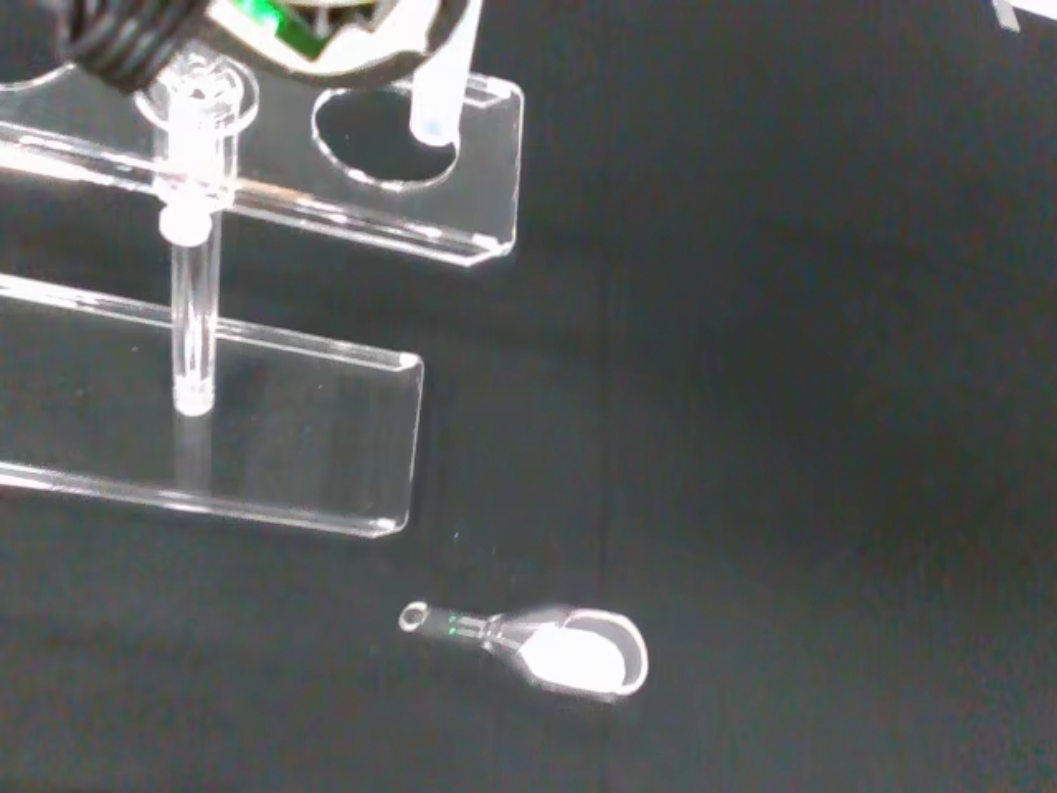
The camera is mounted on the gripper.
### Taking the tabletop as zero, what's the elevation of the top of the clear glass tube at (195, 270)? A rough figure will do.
About 10 centimetres.

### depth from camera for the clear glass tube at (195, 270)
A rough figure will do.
About 38 centimetres.

